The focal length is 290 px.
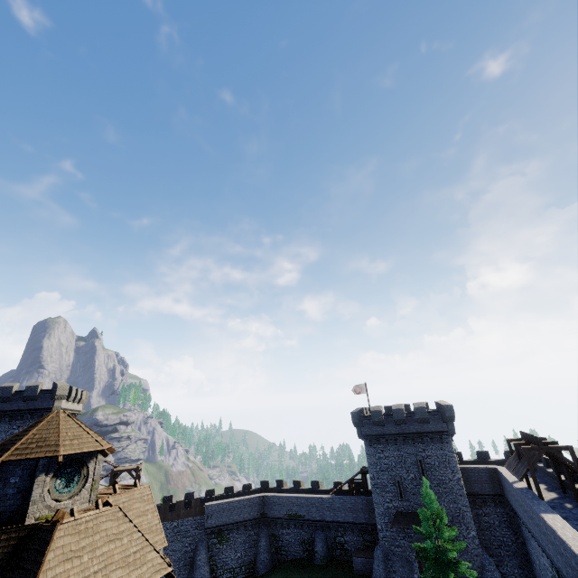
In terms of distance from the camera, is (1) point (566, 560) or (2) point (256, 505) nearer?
(1) point (566, 560)

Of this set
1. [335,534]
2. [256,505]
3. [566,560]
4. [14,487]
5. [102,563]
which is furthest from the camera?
[256,505]

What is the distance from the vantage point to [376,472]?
1359 inches

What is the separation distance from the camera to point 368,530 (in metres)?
35.8

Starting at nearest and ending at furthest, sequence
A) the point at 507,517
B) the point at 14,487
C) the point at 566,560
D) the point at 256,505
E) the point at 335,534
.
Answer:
1. the point at 14,487
2. the point at 566,560
3. the point at 507,517
4. the point at 335,534
5. the point at 256,505

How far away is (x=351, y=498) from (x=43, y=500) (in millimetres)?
34811

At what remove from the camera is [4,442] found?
52.2 feet

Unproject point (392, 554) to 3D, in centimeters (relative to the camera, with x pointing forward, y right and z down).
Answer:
(3136, 1122, 2876)

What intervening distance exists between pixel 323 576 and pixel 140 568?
29.2 meters

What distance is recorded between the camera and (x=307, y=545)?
38.2 m

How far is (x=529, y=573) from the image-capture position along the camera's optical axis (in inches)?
1125

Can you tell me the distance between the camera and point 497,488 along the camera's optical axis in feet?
103

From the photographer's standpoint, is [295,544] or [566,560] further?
[295,544]

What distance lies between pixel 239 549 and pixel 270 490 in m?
8.27

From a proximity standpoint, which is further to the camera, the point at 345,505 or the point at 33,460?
the point at 345,505

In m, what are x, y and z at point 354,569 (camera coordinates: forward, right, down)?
(33.34, 7.55, 32.35)

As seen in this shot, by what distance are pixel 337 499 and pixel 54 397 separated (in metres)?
38.1

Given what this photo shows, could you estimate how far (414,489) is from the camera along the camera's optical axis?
32.4m

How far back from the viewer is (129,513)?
710 inches

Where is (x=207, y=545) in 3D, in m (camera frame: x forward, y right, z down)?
(38.25, -10.82, 33.89)

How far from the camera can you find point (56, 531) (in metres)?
12.8

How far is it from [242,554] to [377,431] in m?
25.5

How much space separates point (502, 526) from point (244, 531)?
31.6 meters
